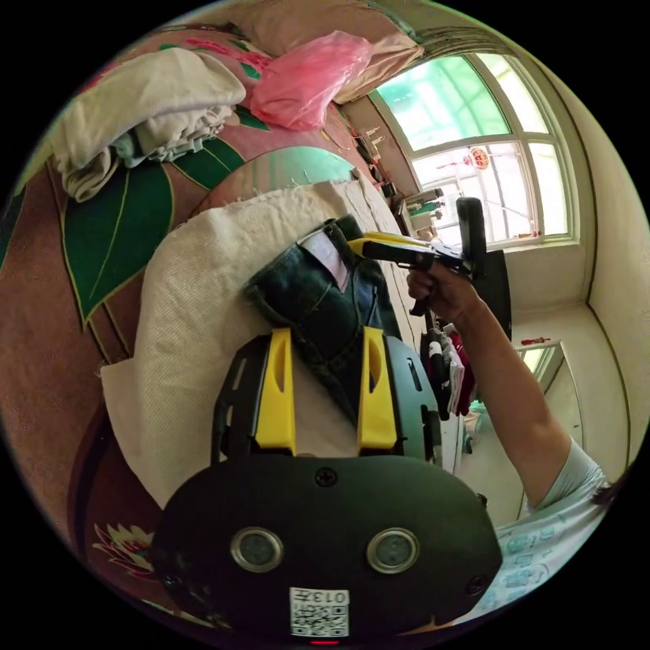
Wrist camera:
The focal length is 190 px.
Along the camera's viewing axis, the spot at pixel [413, 470] is 2 in out.
Relative to the camera, the spot at pixel [469, 376] sits at a depth of 25 in.
By my estimate, the spot at pixel [355, 466] is 2 in from the camera.
The distance from the camera to the spot at pixel [420, 349] is 32 in.
